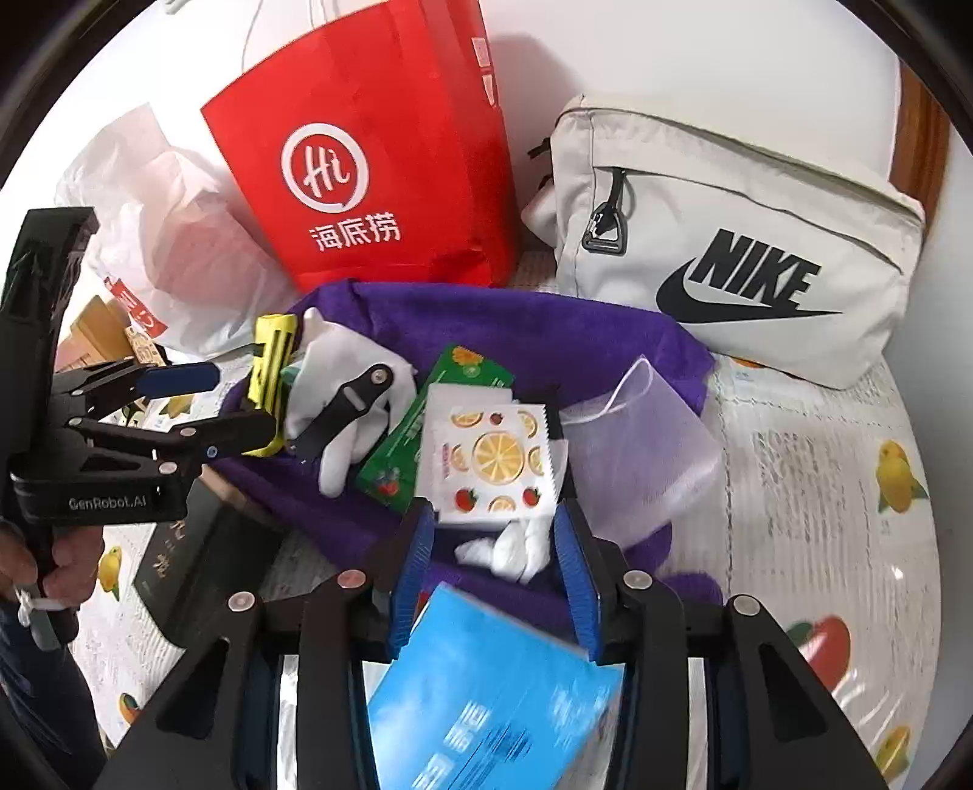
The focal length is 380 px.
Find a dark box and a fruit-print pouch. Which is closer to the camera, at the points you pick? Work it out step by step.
Dark box: at (197, 561), depth ≈ 16.0 cm
Fruit-print pouch: at (491, 467), depth ≈ 19.1 cm
Depths: 16.0 < 19.1
Answer: dark box
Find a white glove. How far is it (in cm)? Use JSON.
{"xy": [339, 355], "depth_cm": 24.7}
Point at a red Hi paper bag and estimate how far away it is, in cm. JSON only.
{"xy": [363, 143], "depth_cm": 20.4}
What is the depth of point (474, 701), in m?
0.111
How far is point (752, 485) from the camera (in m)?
0.194
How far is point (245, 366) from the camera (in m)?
0.351
